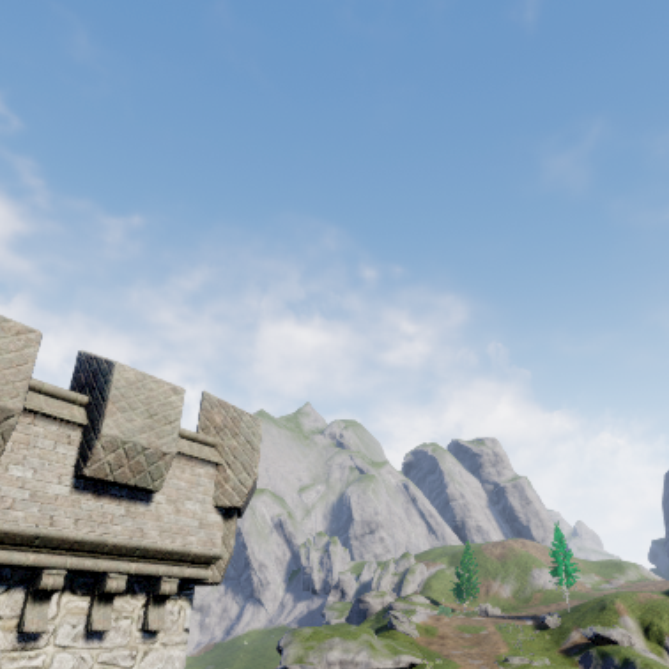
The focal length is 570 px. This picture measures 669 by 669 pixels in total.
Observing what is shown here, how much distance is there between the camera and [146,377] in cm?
967

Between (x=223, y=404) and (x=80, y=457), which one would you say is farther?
(x=223, y=404)

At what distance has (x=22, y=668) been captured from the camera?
7.96 m

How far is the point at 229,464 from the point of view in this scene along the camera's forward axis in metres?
11.1

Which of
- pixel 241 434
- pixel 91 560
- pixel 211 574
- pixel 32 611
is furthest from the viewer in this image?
pixel 241 434

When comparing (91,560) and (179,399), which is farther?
(179,399)

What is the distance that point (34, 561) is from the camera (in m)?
8.09

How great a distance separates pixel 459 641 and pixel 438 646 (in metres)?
3.59

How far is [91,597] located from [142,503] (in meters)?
1.56

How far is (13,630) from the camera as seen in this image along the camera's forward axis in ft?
26.3

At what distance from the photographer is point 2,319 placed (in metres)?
8.15

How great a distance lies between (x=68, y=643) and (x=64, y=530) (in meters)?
1.75

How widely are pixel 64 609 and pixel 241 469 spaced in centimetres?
363

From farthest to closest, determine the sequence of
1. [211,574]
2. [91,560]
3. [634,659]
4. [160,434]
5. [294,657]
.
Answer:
[294,657]
[634,659]
[211,574]
[160,434]
[91,560]

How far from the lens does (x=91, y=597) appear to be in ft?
29.4

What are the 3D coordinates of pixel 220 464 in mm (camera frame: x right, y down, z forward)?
(-2138, 2590, 11009)

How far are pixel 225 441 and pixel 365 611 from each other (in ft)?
237

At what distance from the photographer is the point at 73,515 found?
862 centimetres

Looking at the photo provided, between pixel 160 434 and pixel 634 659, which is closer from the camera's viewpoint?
pixel 160 434

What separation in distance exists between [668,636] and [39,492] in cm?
6558

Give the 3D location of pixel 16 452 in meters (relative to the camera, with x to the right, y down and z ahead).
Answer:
(-4.37, 1.72, 8.29)

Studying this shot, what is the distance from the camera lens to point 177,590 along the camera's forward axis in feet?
33.3

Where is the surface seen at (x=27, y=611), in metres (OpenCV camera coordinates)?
(-4.26, 3.95, 8.10)
